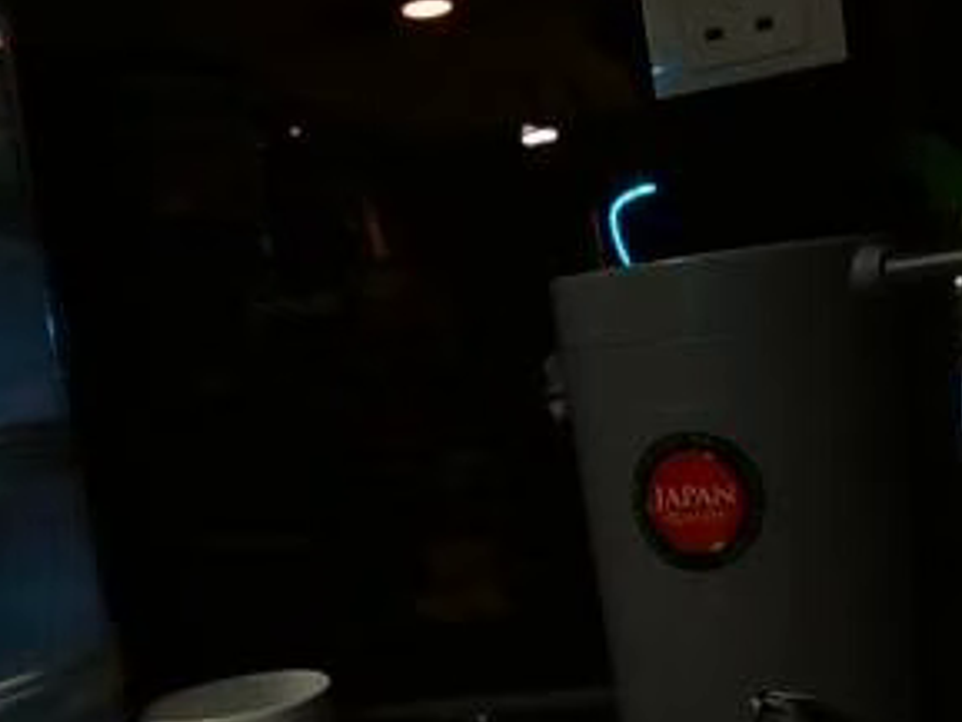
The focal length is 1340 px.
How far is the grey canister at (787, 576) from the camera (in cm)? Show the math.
Real size ≈ 10.8 cm
Endpoints: (604, 606), (906, 557)
Size in pixels = √((906 - 604)² + (606 - 557)²) = 306 px
Distance = focal length · real size / size in pixels = 1340 · 10.8 / 306 = 47.3 cm
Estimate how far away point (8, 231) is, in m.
0.571
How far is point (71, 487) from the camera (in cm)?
60.5
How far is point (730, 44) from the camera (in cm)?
56.5
